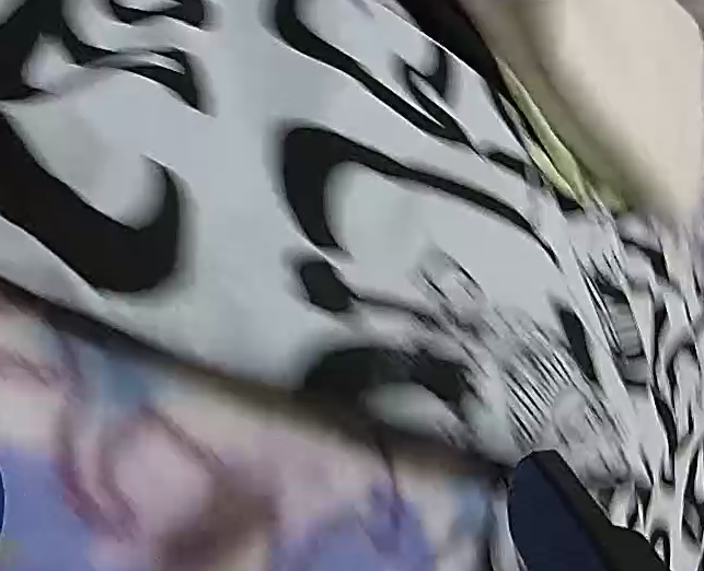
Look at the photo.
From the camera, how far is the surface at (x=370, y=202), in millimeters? 197 millimeters
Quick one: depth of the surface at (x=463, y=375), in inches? 6.5 inches
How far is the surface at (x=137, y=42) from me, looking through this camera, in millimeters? 167 millimeters
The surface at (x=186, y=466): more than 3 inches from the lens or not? yes
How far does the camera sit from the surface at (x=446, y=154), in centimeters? 22.6 centimeters
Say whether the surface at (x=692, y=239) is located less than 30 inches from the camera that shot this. yes
